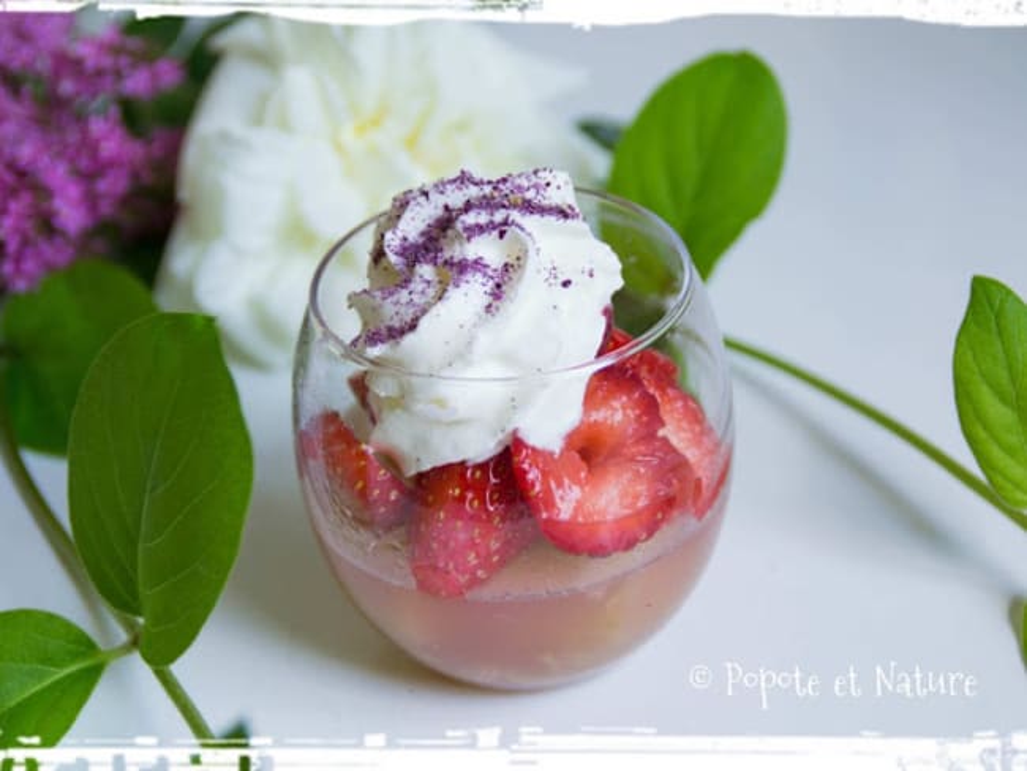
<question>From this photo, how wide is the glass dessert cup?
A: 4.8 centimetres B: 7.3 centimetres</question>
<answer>B: 7.3 centimetres</answer>
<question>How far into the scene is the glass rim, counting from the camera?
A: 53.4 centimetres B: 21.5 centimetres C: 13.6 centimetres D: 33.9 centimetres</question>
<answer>D: 33.9 centimetres</answer>
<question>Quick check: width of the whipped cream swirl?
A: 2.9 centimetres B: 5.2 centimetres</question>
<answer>B: 5.2 centimetres</answer>
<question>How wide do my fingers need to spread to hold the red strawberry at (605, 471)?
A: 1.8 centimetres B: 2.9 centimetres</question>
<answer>B: 2.9 centimetres</answer>
